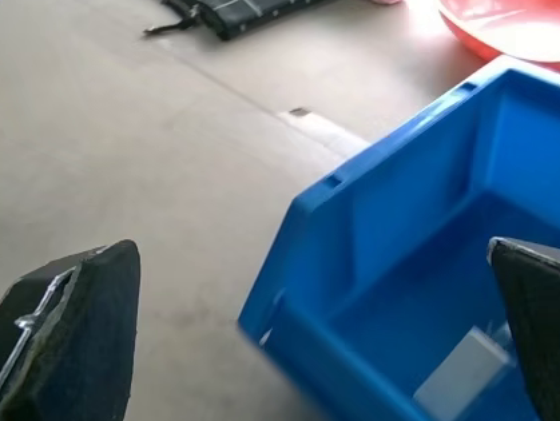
The range from the camera to the coupler at pixel (459,372) is 20.8 centimeters.
The range from the camera to point (453,410) is 20.1 centimeters.
The range from the camera to point (46,365) is 6.0 centimeters.
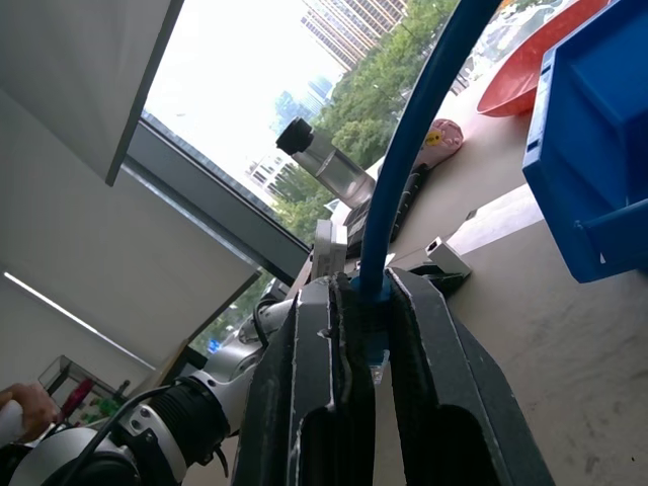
The range from the camera to point (369,377) is 6.6 centimeters.
The range from the camera to point (450,290) is 32.2 centimeters.
The range from the camera to point (530,218) is 29.7 centimeters.
